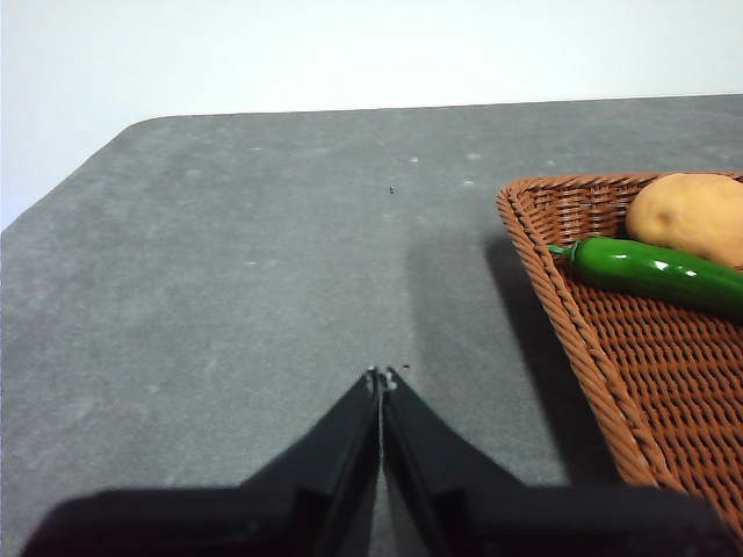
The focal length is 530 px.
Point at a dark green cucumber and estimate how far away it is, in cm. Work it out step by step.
Location: (656, 270)
Opposite edges: (642, 294), (655, 246)
Apparent size = √((655 − 642)² + (294 − 246)²) = 50 px
True size ≈ 3.0 cm
Distance from the camera = focal length × true size ÷ apparent size = 530 × 3.0 ÷ 50 = 31.8 cm
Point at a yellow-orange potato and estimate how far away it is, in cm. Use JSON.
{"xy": [690, 214], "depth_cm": 31.3}
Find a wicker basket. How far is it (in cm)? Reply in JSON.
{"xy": [581, 338], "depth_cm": 23.2}
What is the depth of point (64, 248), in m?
0.43
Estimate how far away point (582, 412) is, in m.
0.27
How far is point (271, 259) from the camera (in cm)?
40.5
